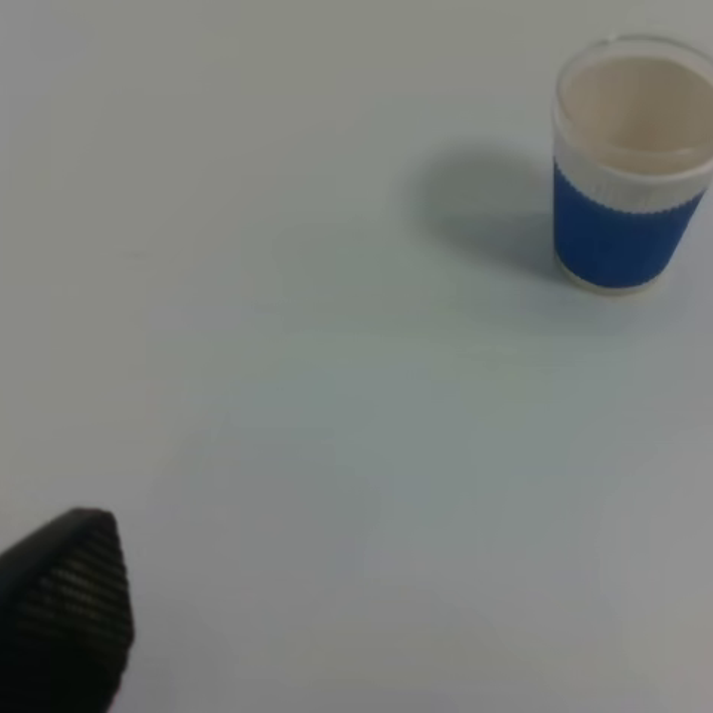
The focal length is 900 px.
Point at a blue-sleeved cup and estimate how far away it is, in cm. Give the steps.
Position in the image: (646, 104)
Opposite edges: (646, 36), (646, 285)
Apparent size = 285 - 36 = 249 px
Actual size ≈ 10.7 cm
Distance from the camera = focal length × actual size / apparent size = 900 × 10.7 / 249 = 38.7 cm
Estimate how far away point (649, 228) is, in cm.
36.1
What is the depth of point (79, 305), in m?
0.413
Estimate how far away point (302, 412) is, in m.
0.382
